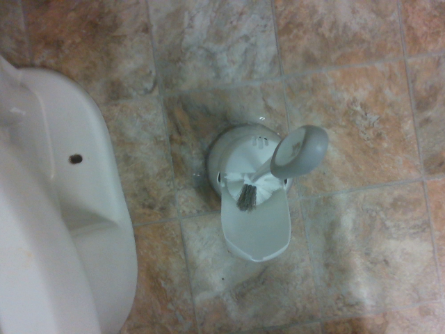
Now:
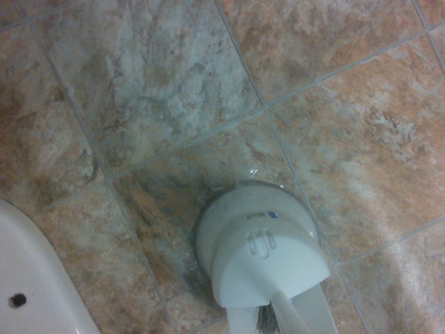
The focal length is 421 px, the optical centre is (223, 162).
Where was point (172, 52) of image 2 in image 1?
[231, 22]
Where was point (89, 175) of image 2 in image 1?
[148, 89]
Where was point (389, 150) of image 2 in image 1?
[357, 129]
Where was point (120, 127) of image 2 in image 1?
[180, 63]
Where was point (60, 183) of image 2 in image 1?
[128, 88]
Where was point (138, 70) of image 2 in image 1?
[204, 27]
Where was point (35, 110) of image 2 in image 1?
[127, 34]
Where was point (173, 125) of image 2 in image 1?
[216, 72]
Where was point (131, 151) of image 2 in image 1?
[182, 80]
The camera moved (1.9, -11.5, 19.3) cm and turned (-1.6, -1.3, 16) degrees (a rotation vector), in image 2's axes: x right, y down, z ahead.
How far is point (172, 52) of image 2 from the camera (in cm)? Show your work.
Match in image 1: (231, 22)
Lens distortion: small
Without the rotation = (231, 22) rotated by (1.6, 1.3, -16) degrees = (200, 11)
Disparity in y = 11 - 52 = -41 px
Pixels from centre = 11 - 162 = -151 px
Depth = (focal length * move down - pixels from centre * move ahead) / disparity = (421 * (-11.5) - (-151) * 19.3) / (-41) = (-4841.5 - (-2914.3)) / (-41) = -1927.2 / (-41) = 47.0 cm
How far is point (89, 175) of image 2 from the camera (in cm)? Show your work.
Match in image 1: (148, 89)
Lens distortion: small
Without the rotation = (148, 89) rotated by (1.6, 1.3, -16) degrees = (139, 100)
Disparity in y = 100 - 175 = -75 px
Pixels from centre = 100 - 162 = -62 px
Depth = (focal length * move down - pixels from centre * move ahead) / disparity = (421 * (-11.5) - (-62) * 19.3) / (-75) = (-4841.5 - (-1196.6)) / (-75) = -3644.9 / (-75) = 48.6 cm
